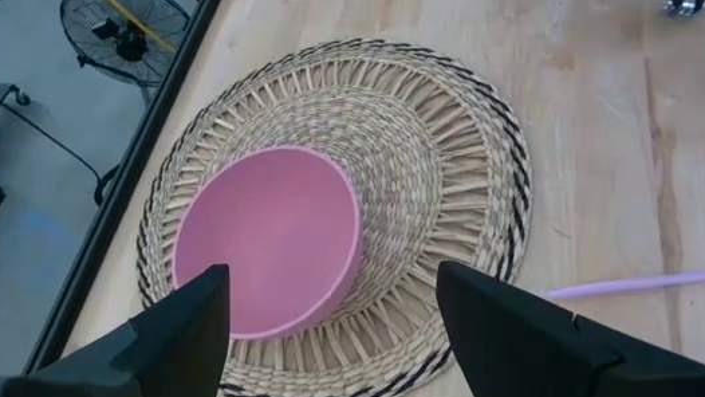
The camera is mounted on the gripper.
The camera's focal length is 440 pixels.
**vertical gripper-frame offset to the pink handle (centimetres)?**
down: 8.2

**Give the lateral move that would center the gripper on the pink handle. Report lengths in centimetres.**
right: 22.5

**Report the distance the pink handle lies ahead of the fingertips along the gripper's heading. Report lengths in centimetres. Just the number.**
13.9

